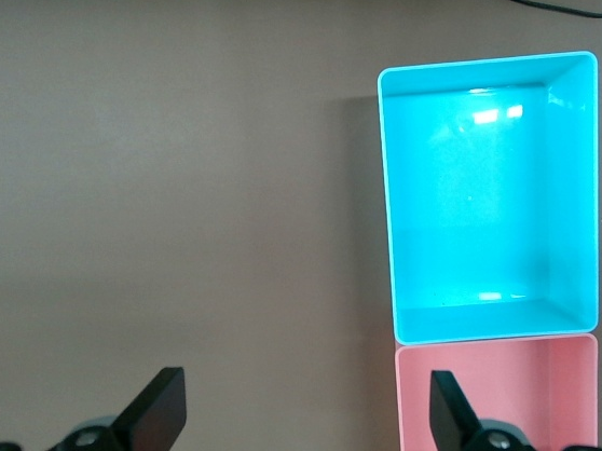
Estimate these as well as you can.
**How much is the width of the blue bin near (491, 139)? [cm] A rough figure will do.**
25 cm

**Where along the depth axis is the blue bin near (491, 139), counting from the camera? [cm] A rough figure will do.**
57 cm

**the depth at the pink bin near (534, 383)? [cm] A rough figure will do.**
60 cm

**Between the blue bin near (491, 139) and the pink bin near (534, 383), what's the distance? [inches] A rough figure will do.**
14 in

